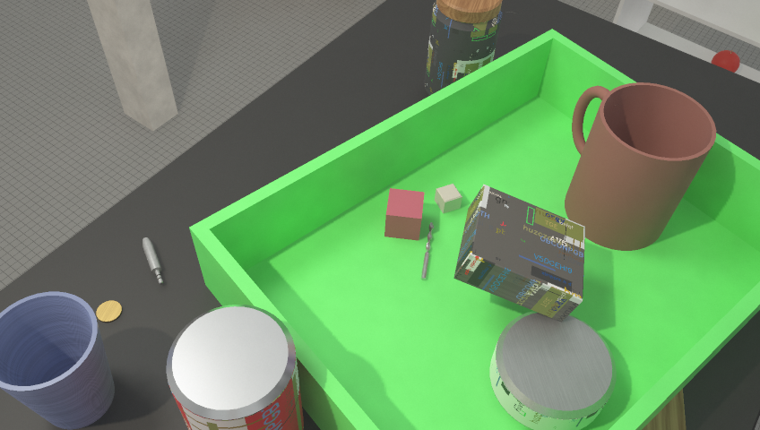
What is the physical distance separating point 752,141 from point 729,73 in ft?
0.353

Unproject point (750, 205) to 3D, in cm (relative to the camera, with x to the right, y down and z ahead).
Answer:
(31.3, -0.8, 57.9)

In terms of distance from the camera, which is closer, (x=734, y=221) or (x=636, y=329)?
(x=636, y=329)

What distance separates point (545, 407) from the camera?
45.9cm

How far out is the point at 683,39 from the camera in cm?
190.8

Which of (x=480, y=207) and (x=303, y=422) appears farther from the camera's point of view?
(x=480, y=207)

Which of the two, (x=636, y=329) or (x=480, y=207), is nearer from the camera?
(x=480, y=207)

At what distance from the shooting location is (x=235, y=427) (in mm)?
384

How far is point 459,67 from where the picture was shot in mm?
657

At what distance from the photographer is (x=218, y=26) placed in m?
2.274

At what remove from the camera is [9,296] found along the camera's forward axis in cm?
54.0

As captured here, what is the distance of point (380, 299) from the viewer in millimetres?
549

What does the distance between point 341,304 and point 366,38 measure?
35.1cm

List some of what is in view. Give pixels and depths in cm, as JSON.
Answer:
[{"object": "mug", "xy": [629, 178], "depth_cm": 52.8}]

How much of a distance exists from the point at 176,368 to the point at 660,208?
0.387m

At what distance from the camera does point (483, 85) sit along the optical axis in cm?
62.8

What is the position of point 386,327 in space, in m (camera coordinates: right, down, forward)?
(0.005, 0.087, 0.533)

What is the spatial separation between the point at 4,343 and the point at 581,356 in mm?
387
